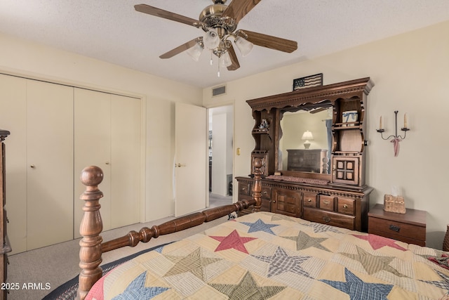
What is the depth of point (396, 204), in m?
2.193
